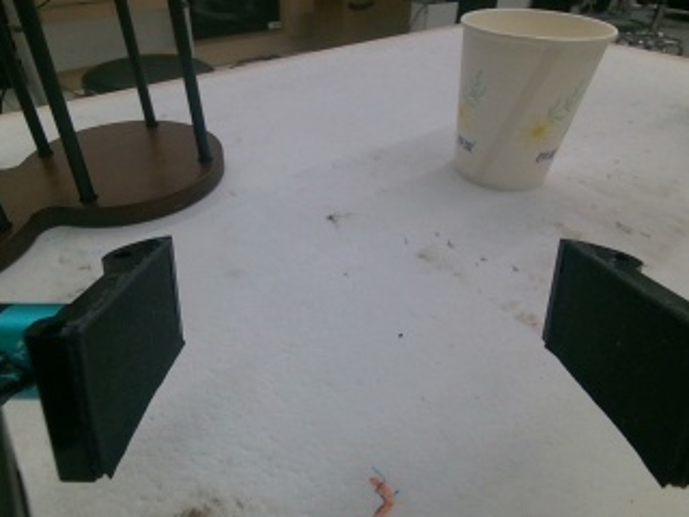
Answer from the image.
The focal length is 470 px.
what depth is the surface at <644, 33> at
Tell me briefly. Close to 3277 mm.
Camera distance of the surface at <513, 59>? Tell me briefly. That's 221 mm.
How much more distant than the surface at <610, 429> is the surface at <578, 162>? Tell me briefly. The gap is 151 mm.
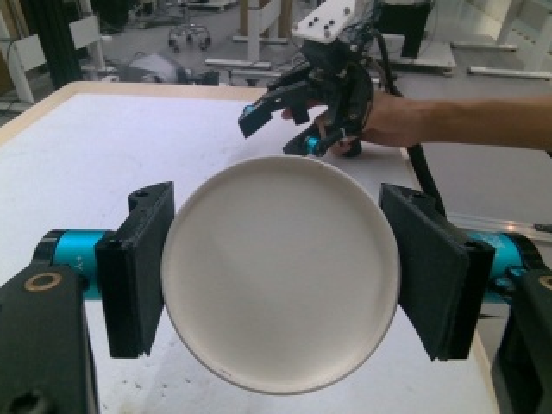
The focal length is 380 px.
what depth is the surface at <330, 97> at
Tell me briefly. Close to 373 mm.
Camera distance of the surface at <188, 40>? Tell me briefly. That's 3395 mm.
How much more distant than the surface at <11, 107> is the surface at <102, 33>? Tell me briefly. The gap is 1331 mm.
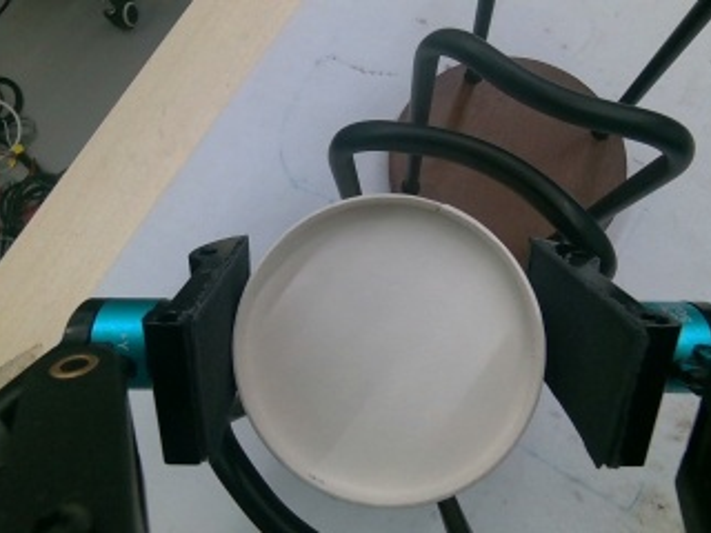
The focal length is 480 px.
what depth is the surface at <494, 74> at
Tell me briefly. Close to 106 mm.
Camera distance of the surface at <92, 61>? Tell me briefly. That's 1023 mm.
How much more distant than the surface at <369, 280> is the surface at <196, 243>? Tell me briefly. The gap is 144 mm.
